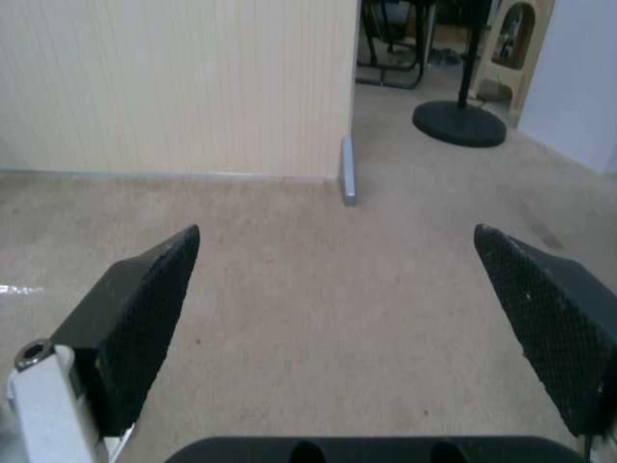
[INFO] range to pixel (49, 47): 32.9 inches
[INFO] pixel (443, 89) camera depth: 73.8 inches
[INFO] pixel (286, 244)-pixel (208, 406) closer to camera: pixel (208, 406)
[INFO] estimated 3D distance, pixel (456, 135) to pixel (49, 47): 53.0 inches
